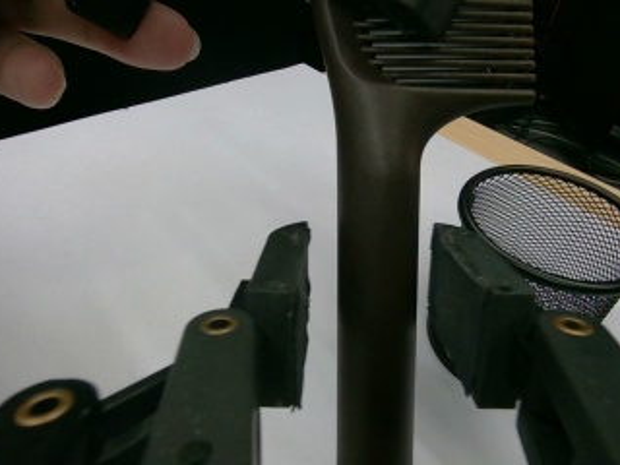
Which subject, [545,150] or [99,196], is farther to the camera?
[545,150]

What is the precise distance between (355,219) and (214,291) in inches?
8.33

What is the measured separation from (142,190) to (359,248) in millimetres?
313

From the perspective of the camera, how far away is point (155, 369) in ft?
0.78

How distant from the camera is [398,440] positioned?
0.09m

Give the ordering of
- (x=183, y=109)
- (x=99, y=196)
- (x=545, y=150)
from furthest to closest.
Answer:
(x=545, y=150) → (x=183, y=109) → (x=99, y=196)

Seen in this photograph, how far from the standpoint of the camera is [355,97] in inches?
3.18

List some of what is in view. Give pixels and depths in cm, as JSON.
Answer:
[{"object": "dark slotted spatula", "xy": [380, 241], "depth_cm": 8.6}]

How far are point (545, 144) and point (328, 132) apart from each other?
5.161 ft

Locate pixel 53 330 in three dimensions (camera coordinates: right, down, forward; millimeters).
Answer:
(-151, 58, 257)

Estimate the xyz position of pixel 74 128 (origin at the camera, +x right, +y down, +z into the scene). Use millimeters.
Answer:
(-233, -103, 431)

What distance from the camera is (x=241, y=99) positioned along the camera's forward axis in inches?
19.29

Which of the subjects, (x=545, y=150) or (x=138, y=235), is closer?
(x=138, y=235)

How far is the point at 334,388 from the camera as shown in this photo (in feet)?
0.76

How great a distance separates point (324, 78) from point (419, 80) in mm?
499

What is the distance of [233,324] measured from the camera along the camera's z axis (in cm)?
6.8

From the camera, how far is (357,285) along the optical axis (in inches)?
3.48

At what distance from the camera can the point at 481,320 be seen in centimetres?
6.9
